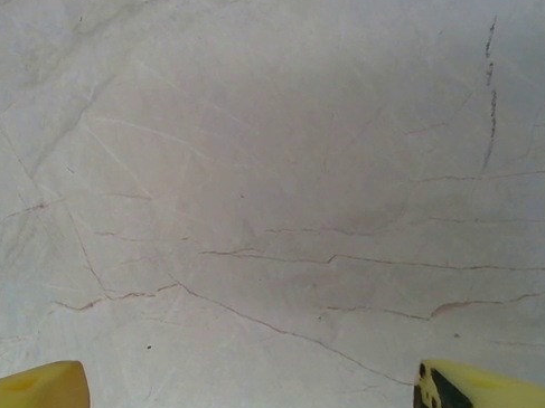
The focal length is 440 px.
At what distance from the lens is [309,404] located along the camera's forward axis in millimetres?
145

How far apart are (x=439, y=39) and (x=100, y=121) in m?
0.14

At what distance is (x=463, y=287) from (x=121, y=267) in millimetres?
127

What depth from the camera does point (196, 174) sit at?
16.9 cm

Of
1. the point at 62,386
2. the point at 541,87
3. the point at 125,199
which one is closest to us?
the point at 62,386

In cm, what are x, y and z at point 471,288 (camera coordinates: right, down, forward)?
(5.8, 2.5, 13.2)

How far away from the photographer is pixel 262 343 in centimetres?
15.3

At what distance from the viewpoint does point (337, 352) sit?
143 mm

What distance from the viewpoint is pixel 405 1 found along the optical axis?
14.8 centimetres

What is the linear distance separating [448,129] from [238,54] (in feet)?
0.26

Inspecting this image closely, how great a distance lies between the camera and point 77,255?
0.19m

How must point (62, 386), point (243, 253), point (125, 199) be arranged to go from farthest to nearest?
point (125, 199) → point (243, 253) → point (62, 386)

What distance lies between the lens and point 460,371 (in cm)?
8.3

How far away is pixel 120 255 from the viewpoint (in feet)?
0.58

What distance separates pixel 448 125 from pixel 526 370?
74 mm

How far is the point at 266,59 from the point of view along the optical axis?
0.16 metres

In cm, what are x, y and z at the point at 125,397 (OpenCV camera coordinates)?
(-5.9, 7.8, 17.1)

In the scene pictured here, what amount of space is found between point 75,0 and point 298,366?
19.0 centimetres

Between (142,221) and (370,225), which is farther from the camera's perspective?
(142,221)

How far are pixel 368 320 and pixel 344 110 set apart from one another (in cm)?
7.0

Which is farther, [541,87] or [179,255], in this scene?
[179,255]

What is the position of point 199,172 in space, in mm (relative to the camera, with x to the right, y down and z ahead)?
(-28, -12, 169)

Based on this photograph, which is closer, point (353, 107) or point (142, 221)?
point (353, 107)
